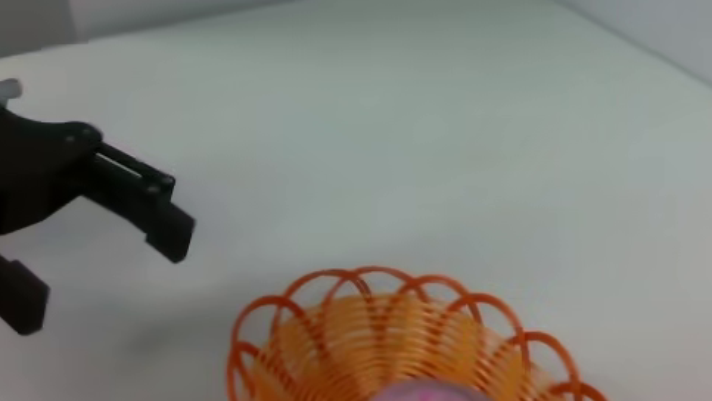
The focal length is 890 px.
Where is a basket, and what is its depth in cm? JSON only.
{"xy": [329, 341], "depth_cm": 39.3}
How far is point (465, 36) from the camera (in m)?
0.722
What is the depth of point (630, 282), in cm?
44.7
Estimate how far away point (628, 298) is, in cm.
43.7
